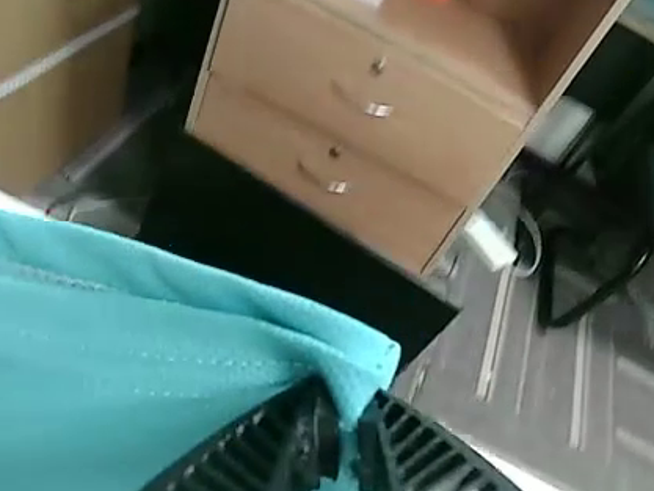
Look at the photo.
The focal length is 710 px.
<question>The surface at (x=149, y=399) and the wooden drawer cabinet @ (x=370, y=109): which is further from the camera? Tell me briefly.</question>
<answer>The wooden drawer cabinet @ (x=370, y=109).</answer>
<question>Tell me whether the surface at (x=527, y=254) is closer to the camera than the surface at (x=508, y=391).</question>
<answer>No.</answer>
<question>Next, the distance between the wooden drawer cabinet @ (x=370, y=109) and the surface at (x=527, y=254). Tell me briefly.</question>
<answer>I'd say 2.7 feet.</answer>
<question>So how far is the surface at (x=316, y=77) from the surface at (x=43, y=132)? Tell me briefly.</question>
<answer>Roughly 1.7 feet in a straight line.</answer>
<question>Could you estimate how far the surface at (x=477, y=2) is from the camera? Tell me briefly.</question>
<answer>4.7 feet.</answer>
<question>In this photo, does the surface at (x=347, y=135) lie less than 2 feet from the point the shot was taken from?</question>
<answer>No.</answer>
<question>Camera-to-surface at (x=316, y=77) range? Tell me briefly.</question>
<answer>Estimated at 4.2 feet.</answer>
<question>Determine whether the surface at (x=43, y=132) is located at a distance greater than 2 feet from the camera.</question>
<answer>Yes.</answer>
